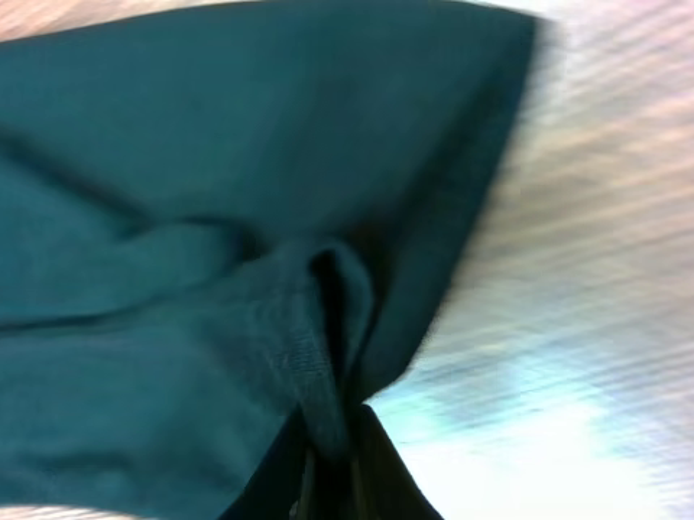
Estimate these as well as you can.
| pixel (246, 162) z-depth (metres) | 0.181 |
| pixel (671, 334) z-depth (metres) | 0.168 |
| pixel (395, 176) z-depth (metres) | 0.171 |
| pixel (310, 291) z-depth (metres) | 0.184 |
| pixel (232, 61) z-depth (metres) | 0.171 |
